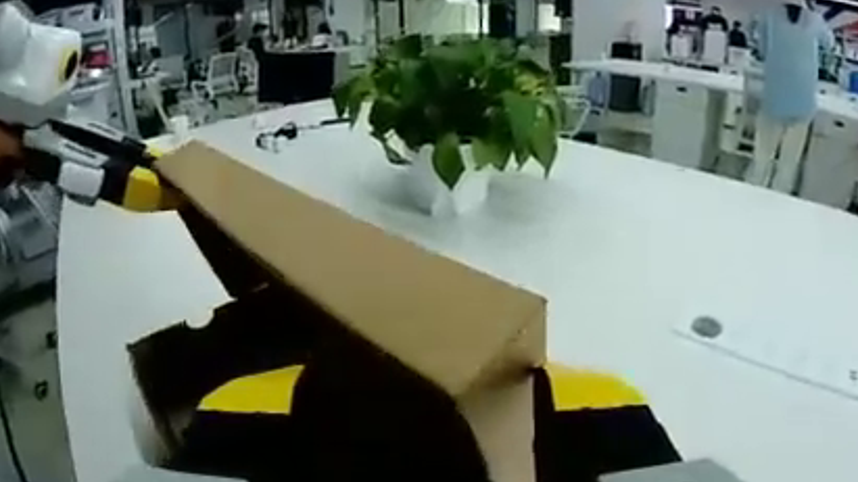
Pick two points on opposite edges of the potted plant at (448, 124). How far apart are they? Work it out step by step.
Real size ≈ 26.4 cm
Opposite edges: (403, 164), (527, 55)
Apparent size = √((527 - 403)² + (164 - 55)²) = 165 px
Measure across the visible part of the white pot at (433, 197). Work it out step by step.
Real size ≈ 14.1 cm
Opposite edges: (406, 180), (489, 180)
Apparent size = 489 - 406 = 83 px
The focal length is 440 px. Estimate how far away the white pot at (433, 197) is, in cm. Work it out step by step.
Distance from the camera = focal length · real size / apparent size = 440 · 14.1 / 83 = 74.7 cm
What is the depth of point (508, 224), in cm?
69.4
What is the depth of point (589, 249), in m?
0.60
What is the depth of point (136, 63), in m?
4.91
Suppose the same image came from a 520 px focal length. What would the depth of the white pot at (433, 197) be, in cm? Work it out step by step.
Distance from the camera = focal length · real size / apparent size = 520 · 14.1 / 83 = 88.3 cm
